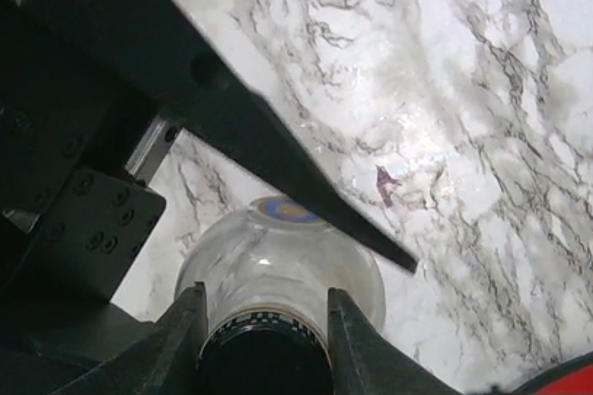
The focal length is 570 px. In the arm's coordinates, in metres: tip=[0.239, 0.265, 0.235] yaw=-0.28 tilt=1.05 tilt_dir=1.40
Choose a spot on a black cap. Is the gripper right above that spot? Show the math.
Black cap: pixel (262, 386)
Spot straight below the gripper: (273, 302)
Error right in the picture ~ 0.006 m
Error up in the picture ~ -0.019 m
Picture right, in the arm's axes = (cos(yaw), sin(yaw)) = (cos(-0.28), sin(-0.28)) = (0.961, -0.276)
Picture up, in the arm's axes = (-sin(yaw), cos(yaw)) = (0.276, 0.961)
Move = error right * picture right + error up * picture up = 0.006 * (0.961, -0.276) + (-0.019) * (0.276, 0.961) = (0.001, -0.020) m
New position = tip + move = (0.239, 0.265) + (0.001, -0.020) = (0.240, 0.245) m
Distance to move = sqrt(0.001**2 + (-0.020)**2) = 0.02002 m
Lined up (within 0.02 m)? 0.02002 >= 0.02, so no
